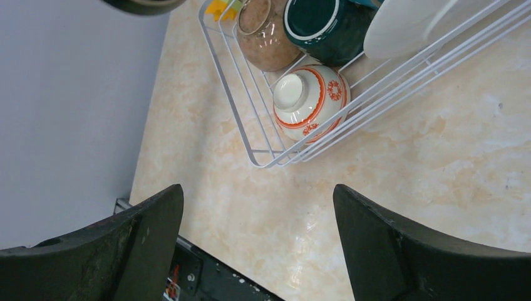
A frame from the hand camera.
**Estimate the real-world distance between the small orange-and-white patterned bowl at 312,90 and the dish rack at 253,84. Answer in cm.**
19.3 cm.

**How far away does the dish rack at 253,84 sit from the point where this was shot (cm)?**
50.0 cm.

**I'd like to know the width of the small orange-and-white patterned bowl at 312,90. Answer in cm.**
9.9 cm.

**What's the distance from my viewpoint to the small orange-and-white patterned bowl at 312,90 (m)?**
0.332 m.

